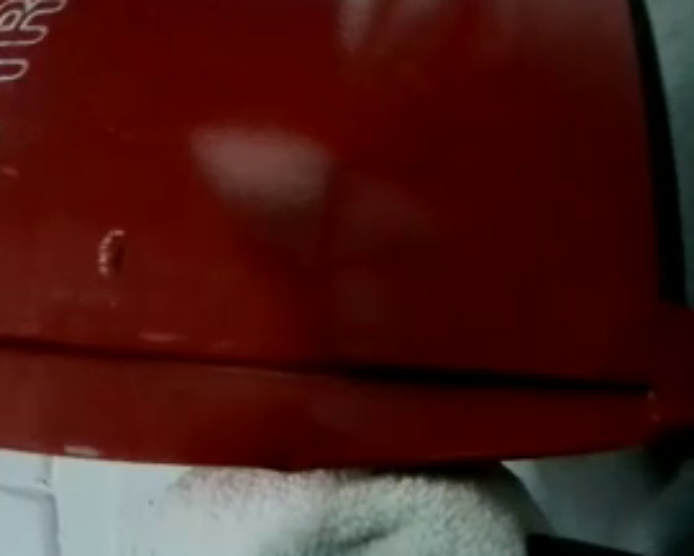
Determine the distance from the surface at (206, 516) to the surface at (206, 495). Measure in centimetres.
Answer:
0.5 centimetres.
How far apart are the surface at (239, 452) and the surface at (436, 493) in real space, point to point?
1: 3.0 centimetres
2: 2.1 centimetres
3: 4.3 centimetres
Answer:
3
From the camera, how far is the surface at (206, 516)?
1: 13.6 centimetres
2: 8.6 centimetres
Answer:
2
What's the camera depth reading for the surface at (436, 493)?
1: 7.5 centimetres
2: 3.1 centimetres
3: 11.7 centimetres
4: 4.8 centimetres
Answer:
1
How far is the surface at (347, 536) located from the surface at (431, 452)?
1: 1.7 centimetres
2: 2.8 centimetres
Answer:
2
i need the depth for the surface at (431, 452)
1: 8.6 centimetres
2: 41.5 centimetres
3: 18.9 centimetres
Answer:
1
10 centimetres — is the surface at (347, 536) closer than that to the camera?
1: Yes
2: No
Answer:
1
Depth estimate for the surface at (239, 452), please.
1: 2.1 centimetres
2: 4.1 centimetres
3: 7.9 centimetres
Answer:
3
